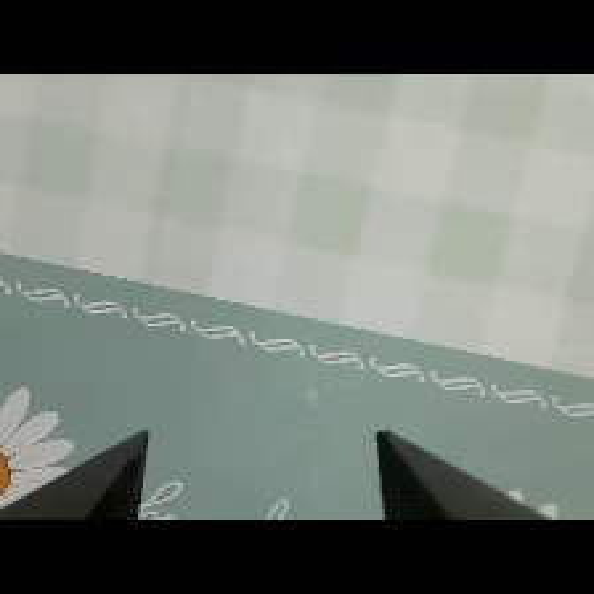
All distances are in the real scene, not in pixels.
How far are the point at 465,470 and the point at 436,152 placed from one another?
18.7 centimetres

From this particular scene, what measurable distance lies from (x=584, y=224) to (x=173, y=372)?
25.2cm

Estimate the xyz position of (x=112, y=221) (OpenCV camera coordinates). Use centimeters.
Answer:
(-8.7, -6.5, 36.4)

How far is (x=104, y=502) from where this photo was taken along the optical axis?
0.153 metres

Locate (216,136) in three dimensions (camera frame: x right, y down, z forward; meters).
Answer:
(-0.024, -0.113, 0.353)

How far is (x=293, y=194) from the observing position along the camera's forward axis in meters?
0.354

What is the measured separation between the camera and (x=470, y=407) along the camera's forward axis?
35.9cm

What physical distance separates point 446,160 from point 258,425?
0.189 meters

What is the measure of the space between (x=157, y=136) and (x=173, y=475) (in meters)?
0.205

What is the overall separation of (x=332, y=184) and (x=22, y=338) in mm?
209

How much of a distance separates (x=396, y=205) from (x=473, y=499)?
23.9cm

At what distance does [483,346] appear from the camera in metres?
0.355

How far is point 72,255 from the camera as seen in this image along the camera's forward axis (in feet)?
1.207

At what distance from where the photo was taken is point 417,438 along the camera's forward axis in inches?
14.27

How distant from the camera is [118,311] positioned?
369 millimetres

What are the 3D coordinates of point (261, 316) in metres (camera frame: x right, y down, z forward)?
(0.002, -0.008, 0.363)

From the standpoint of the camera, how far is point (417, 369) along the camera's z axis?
35.9 centimetres

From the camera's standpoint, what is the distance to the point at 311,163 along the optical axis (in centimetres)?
35.1
